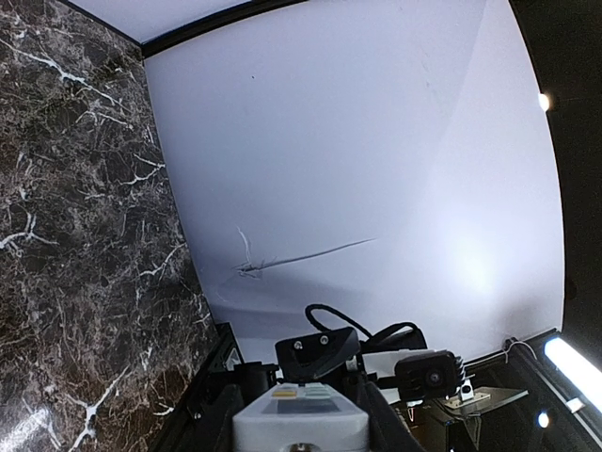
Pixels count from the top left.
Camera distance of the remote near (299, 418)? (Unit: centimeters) 7.1 centimeters, roughly.
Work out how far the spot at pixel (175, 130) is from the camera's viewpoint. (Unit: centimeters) Roughly 71.4 centimeters from the viewpoint.
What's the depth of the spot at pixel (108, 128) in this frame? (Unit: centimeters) The camera is 46.8 centimeters from the spot at pixel (108, 128).
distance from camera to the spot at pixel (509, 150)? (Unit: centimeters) It's roughly 64.8 centimeters from the lens.
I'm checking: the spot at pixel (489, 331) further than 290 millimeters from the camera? yes
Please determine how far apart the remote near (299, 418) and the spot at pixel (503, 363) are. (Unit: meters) Approximately 0.934 meters.
